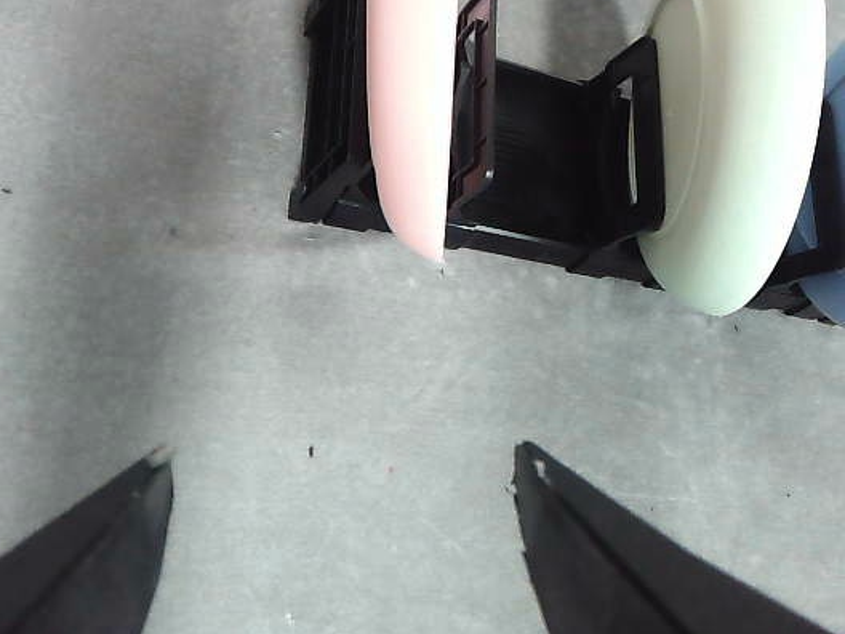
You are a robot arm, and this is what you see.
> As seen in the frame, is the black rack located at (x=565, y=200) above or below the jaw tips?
above
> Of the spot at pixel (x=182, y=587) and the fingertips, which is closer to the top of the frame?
the fingertips
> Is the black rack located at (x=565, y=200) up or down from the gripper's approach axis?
down
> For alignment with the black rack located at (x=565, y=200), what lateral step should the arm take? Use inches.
right by 5.1 inches
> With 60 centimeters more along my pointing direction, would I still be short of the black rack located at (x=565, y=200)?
nope
